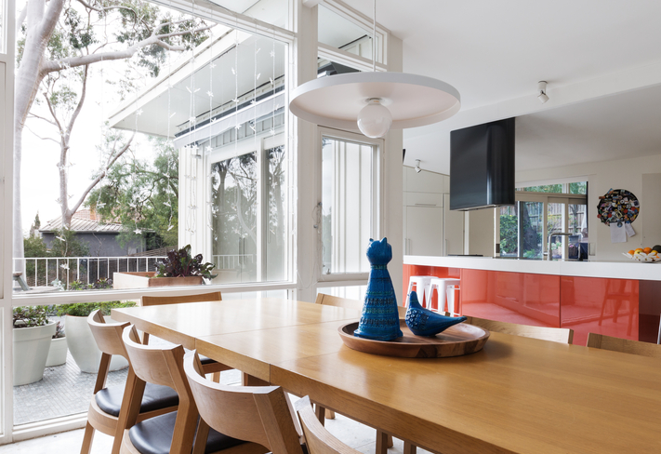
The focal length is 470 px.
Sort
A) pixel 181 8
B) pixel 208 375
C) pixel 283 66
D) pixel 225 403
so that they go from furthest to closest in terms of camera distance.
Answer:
pixel 283 66 → pixel 181 8 → pixel 208 375 → pixel 225 403

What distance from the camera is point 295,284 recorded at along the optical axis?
3636 millimetres

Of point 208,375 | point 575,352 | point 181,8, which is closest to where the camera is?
point 575,352

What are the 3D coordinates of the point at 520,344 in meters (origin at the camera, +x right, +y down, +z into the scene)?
(0.62, 0.39, 1.54)

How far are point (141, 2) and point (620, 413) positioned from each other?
129 inches

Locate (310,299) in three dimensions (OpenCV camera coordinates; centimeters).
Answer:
(-16, 57, 373)

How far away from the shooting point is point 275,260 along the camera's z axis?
12.0 ft

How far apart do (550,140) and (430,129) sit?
187 centimetres

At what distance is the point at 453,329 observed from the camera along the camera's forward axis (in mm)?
1726

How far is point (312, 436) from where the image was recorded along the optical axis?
75 cm

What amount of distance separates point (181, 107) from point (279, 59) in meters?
0.97

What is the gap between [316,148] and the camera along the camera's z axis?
377 centimetres

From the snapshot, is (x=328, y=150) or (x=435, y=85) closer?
(x=435, y=85)

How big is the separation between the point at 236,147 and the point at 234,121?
0.61 ft

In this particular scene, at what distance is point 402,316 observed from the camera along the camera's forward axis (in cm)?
212

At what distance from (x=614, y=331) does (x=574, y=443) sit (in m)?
3.99

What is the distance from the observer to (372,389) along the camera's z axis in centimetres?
103

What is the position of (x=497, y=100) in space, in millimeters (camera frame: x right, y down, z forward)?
(2058, -1548, 5818)

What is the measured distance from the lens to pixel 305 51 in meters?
3.71

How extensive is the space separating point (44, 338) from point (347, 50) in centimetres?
316

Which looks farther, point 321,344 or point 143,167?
point 143,167

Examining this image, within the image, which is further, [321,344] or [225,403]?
[321,344]

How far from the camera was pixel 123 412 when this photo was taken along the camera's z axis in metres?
1.62
